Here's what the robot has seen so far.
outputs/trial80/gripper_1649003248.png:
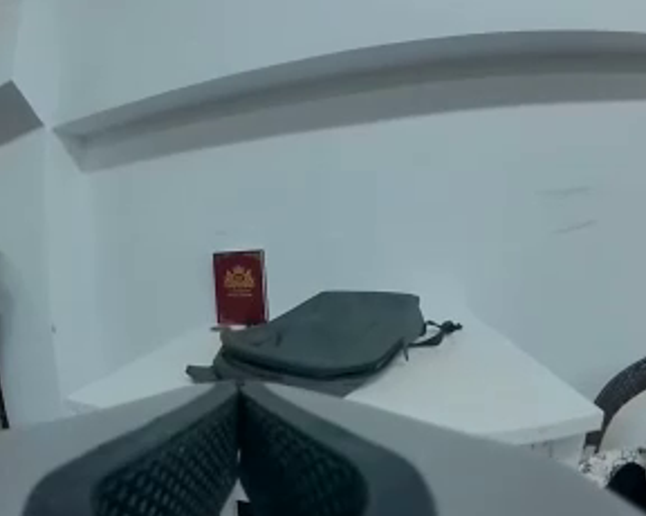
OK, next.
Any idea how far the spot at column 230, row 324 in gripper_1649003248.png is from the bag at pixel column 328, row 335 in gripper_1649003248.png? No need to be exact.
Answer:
461 millimetres
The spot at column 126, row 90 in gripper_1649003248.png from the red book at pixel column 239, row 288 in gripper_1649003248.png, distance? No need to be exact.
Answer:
roughly 751 millimetres
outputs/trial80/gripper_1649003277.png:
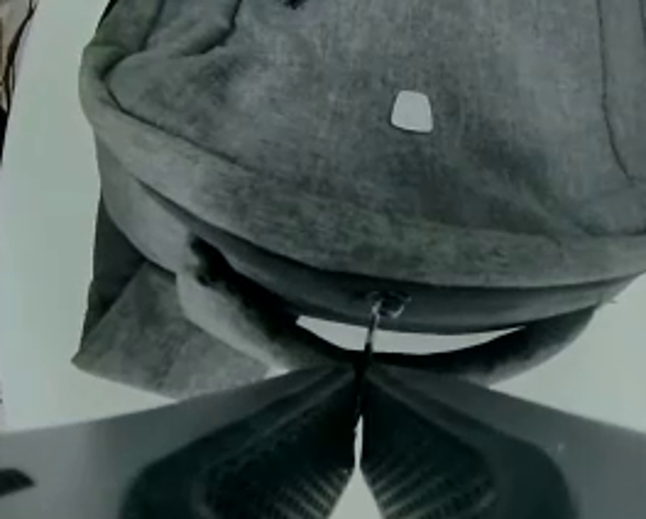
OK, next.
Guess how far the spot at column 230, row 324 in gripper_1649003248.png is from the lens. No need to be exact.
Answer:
Somewhere near 1032 millimetres.
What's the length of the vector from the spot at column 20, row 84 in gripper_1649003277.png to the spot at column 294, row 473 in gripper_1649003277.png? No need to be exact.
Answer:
Looks like 269 millimetres.
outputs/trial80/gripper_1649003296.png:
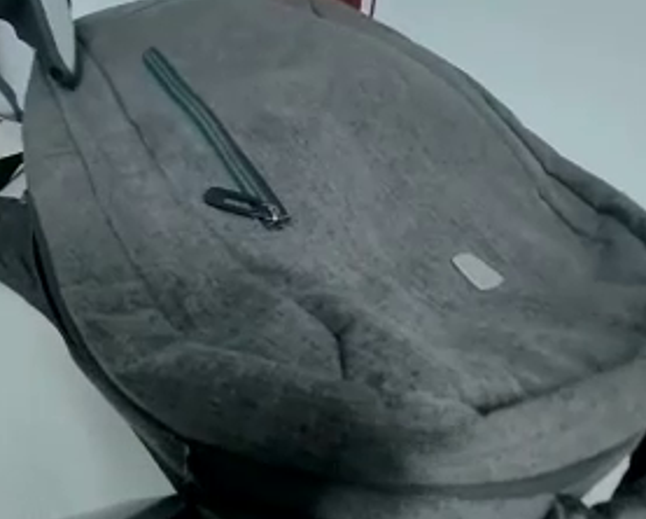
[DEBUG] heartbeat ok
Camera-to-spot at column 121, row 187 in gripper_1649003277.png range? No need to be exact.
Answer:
About 138 millimetres.
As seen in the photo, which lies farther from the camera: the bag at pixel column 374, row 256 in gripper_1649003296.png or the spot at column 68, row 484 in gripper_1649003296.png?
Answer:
The bag at pixel column 374, row 256 in gripper_1649003296.png, by depth.
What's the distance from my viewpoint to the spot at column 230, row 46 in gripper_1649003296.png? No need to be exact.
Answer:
218 millimetres, roughly.
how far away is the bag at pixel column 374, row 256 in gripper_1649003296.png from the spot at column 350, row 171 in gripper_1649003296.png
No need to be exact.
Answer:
That's roughly 54 millimetres.
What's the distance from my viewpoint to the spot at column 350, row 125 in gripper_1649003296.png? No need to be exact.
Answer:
I'd say 211 millimetres.
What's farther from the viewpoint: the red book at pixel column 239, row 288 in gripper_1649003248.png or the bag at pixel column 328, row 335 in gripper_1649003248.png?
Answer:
The red book is farther.
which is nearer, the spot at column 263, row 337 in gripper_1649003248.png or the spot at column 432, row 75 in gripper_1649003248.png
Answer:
The spot at column 263, row 337 in gripper_1649003248.png is closer.
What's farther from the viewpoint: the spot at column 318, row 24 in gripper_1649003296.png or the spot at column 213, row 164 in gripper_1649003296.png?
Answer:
It's the spot at column 318, row 24 in gripper_1649003296.png.
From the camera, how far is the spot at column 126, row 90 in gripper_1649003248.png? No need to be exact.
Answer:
It's about 893 millimetres away.
